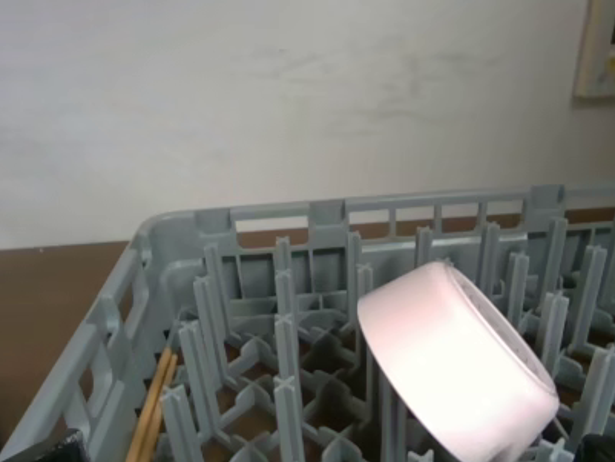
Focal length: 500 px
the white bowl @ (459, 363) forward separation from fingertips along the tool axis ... 11.4 centimetres
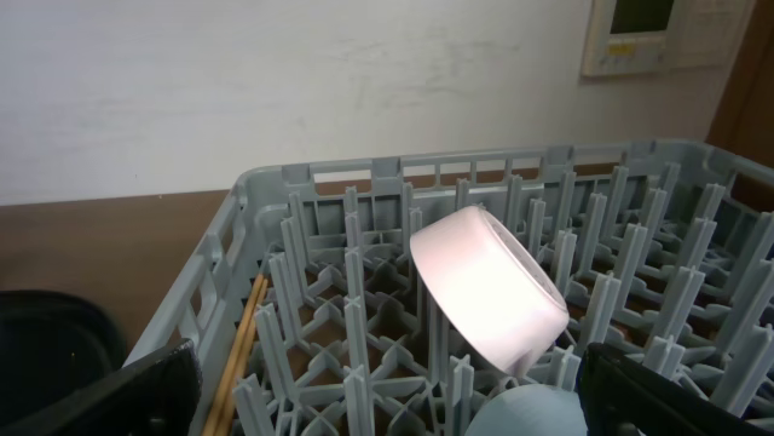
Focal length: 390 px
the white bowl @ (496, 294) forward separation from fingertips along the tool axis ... 11.1 centimetres
